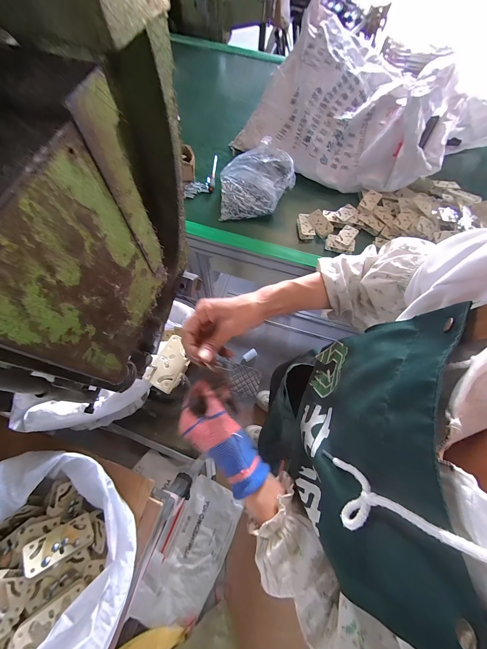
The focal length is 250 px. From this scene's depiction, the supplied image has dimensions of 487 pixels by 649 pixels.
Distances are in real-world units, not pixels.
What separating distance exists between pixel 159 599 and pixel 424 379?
4.670 ft

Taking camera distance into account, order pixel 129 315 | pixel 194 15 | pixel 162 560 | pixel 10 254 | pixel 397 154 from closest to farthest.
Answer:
pixel 10 254
pixel 129 315
pixel 397 154
pixel 162 560
pixel 194 15

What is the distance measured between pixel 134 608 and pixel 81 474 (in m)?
0.968

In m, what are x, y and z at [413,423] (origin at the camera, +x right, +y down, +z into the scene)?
(0.116, 0.067, 0.167)

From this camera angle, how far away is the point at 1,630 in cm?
32.6

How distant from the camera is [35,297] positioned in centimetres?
9.3

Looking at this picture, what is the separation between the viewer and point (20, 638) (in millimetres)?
323

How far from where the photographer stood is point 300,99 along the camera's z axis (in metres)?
0.786

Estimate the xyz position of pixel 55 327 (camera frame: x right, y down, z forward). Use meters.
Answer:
(-0.081, 0.001, 0.107)

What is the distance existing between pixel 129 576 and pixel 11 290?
0.480m

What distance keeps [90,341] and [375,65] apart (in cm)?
134.6

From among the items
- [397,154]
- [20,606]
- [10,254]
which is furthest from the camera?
[397,154]

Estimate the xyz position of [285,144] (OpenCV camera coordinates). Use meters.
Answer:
(0.139, -0.597, 0.804)

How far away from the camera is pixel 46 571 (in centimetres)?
34.5

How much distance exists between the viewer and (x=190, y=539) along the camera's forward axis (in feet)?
3.685

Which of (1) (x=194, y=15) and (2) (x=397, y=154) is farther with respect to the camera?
(1) (x=194, y=15)

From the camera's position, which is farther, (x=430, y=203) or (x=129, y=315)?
(x=430, y=203)

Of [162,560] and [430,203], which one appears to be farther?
[162,560]

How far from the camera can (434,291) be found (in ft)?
0.720

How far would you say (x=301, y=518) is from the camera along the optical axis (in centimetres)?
28.5

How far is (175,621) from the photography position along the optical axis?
1.020 meters

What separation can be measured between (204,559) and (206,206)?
4.842ft

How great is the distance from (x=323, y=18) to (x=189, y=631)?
2.289m
